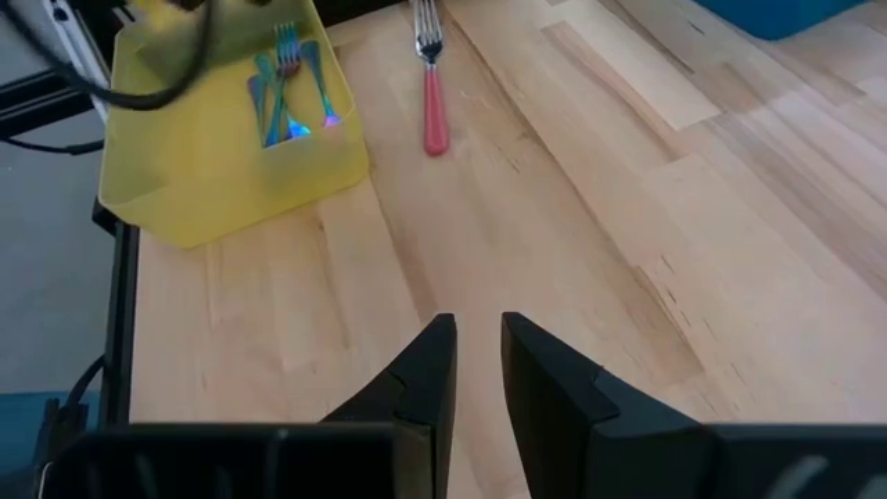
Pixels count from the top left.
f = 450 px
Operator: How far forward is the red-handled fork, measured from the fingertips along where the gripper points? Use centimeters. Tell me briefly.
Robot: 40.7 centimetres ahead.
Operator: Compute the depth of the red handle in camera coordinates. Use centimeters. Tell me briefly.
Robot: Somewhere near 38.3 centimetres.
Operator: Looking at the image, does the red-handled fork sit to the right of the end effector? Answer yes or no.
Robot: no
